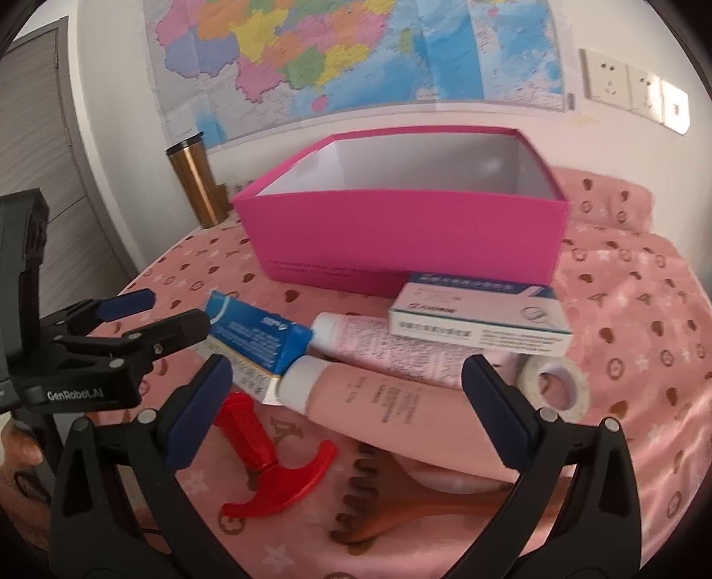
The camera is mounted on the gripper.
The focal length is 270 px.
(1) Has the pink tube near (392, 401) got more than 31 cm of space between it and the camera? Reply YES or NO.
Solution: NO
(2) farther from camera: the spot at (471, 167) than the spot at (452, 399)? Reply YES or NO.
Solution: YES
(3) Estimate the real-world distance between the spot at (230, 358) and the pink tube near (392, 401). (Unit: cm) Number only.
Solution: 12.3
